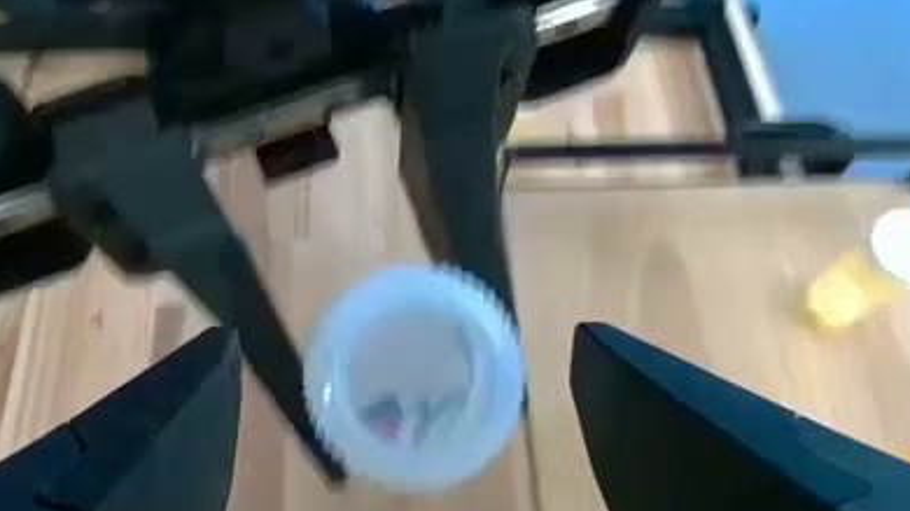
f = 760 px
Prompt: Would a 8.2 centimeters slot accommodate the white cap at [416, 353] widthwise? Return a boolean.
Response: true

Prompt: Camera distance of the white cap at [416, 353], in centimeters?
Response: 12.1 centimeters

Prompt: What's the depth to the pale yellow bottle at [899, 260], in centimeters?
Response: 27.7 centimeters

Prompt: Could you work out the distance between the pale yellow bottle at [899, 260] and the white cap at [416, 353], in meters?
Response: 0.249 meters

